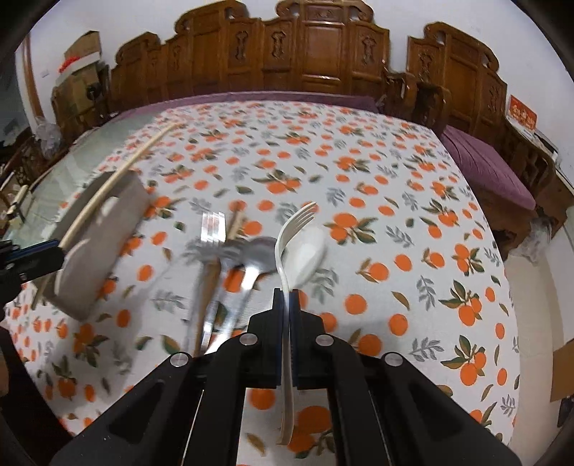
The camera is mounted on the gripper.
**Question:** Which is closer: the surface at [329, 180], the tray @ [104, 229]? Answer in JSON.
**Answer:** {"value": "tray @ [104, 229]"}

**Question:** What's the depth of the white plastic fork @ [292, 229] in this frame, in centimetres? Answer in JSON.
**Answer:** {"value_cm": 17.8}

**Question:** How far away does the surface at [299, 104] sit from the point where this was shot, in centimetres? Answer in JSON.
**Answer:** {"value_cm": 51.5}

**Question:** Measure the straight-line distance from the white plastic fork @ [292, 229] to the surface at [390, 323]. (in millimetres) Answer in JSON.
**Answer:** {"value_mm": 120}

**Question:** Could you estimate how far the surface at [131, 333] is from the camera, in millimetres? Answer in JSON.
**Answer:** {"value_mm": 164}

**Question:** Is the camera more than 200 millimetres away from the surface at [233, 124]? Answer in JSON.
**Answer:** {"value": true}

